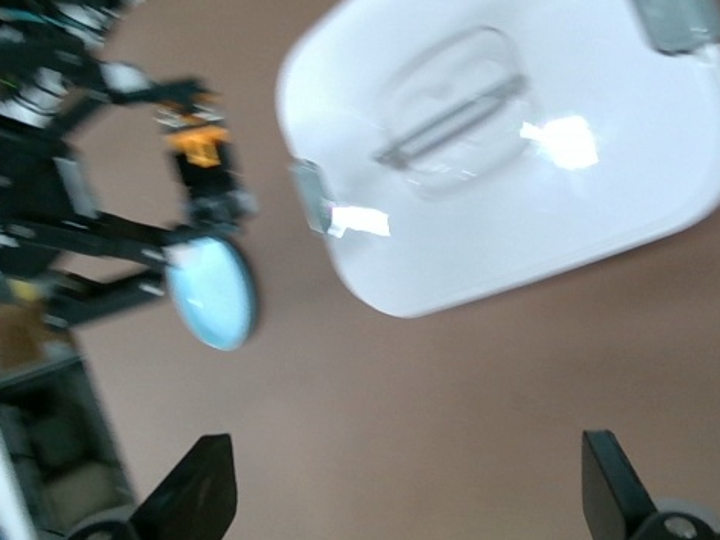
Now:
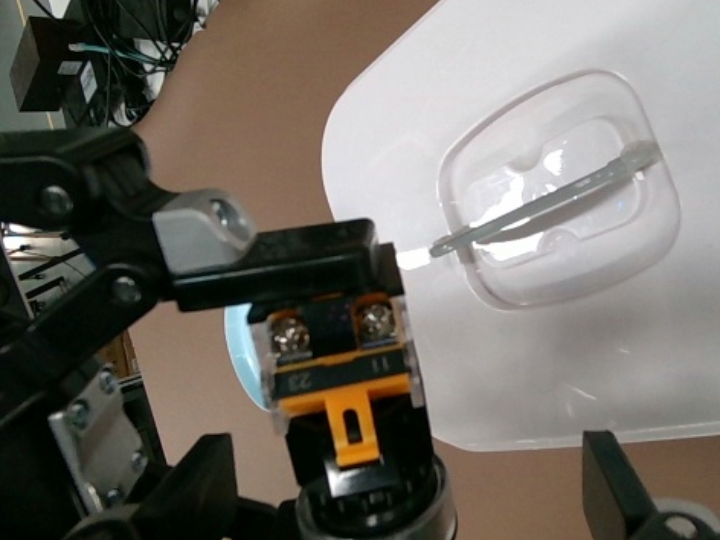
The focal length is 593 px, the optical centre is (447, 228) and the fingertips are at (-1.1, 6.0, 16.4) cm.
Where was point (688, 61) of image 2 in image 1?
[542, 20]
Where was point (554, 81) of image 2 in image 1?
[456, 34]
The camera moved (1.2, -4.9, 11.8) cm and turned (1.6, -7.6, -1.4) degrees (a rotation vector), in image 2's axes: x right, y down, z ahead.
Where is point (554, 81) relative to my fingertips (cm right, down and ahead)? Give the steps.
Match in image 1: (456, 34)
Lens distortion: small
With the camera's turn undone = (456, 34) rotated by (-1.6, 7.6, 1.4) degrees = (539, 51)
Parallax in y = 51 - 81 = -30 px
Pixels from centre = 51 - 228 = -177 px
Depth = (focal length × move down - pixels from centre × move ahead) / parallax = (593 × (-4.9) - (-177) × 11.8) / (-30) = (-2905.7 - (-2088.6)) / (-30) = -817.1 / (-30) = 27.2 cm
Right of the camera = (x - centre x) × depth / focal length = (554 - 447) × 27.2 / 593 = 4.9 cm
Down from the camera = (y - centre y) × depth / focal length = (81 - 228) × 27.2 / 593 = -6.7 cm
From the fingertips = (right, down, depth) - fingertips = (4.9, -6.7, 27.2) - (-1.1, 6.0, 16.4) = (6.0, -12.7, 10.8) cm
Is that point where the fingertips would close? no
